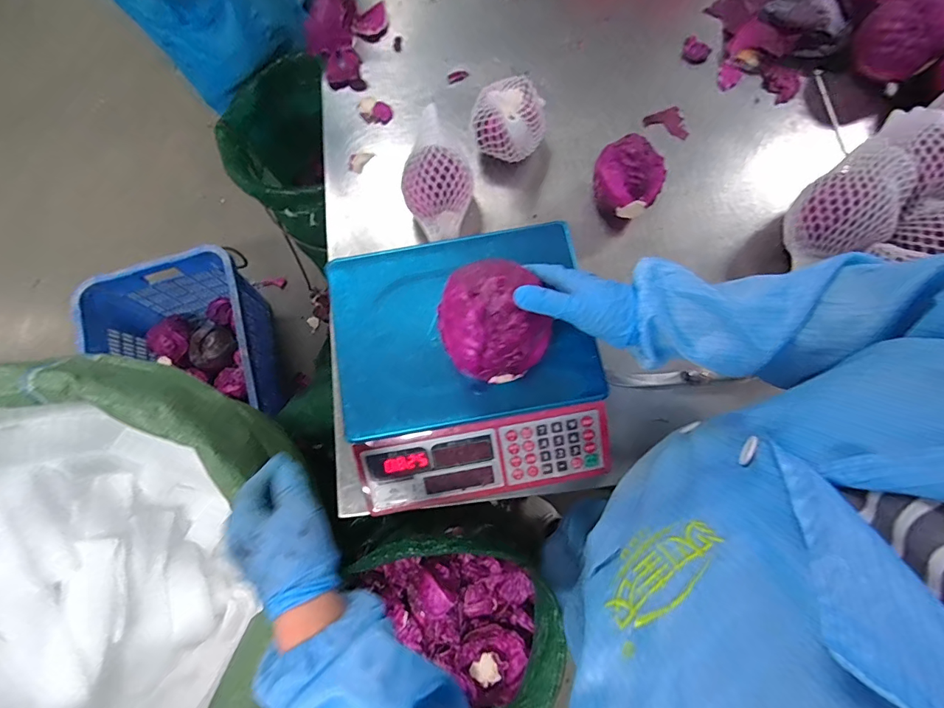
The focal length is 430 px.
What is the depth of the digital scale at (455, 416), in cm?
54.2
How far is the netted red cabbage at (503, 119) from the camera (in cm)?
62.4
